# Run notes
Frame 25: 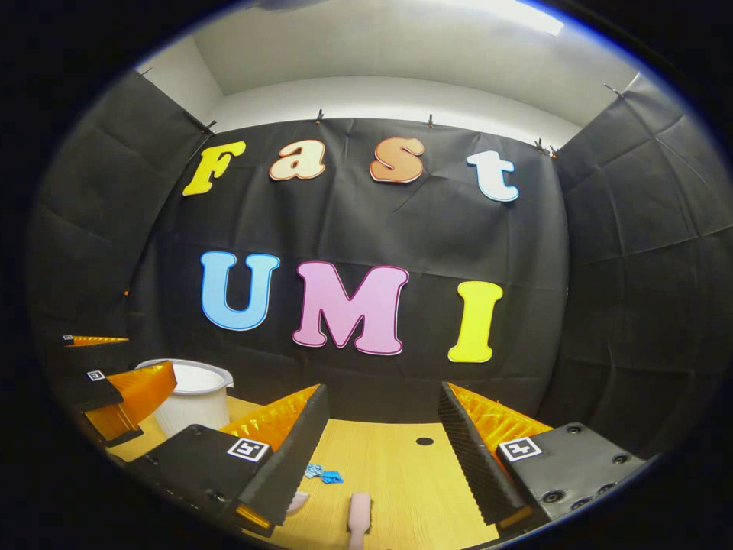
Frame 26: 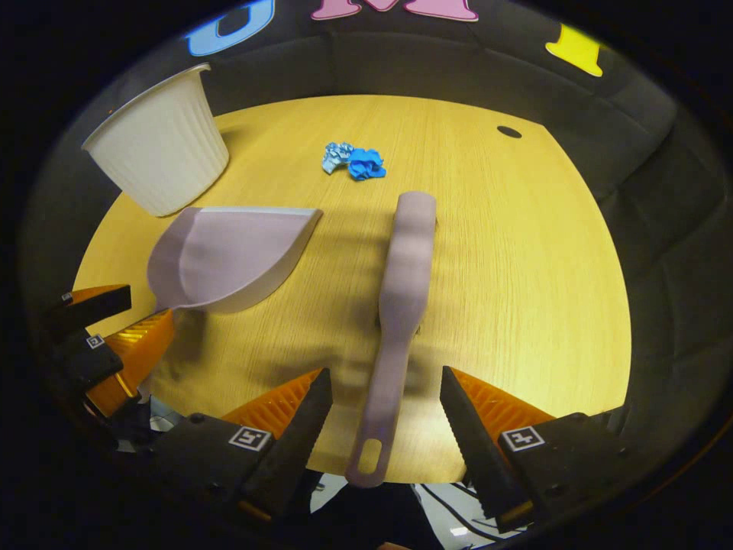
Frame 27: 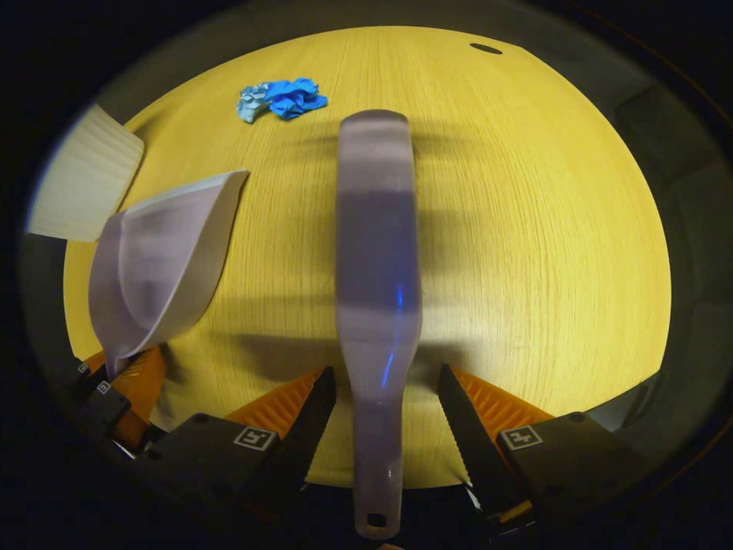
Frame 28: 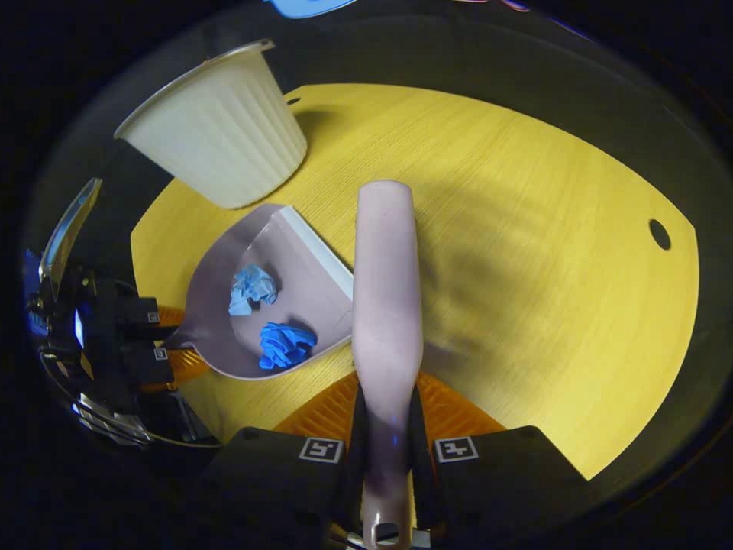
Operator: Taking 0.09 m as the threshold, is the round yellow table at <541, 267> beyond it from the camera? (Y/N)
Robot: Y.
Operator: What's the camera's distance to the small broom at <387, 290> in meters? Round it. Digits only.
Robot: 0.11
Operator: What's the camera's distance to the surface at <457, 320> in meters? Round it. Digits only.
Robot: 0.20
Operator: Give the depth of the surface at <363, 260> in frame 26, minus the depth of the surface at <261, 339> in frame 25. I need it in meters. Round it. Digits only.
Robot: -0.43
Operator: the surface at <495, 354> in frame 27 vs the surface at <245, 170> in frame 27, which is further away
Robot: surface at <245, 170> in frame 27
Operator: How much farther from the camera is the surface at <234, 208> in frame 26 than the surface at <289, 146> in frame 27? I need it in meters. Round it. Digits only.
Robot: 0.12
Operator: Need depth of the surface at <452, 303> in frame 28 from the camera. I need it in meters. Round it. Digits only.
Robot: 0.20
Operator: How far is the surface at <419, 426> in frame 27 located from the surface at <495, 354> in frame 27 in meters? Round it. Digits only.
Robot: 0.08
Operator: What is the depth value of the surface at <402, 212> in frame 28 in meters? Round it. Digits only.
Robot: 0.13
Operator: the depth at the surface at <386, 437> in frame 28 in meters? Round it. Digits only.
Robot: 0.09
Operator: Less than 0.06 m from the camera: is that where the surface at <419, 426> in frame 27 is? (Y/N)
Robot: N.
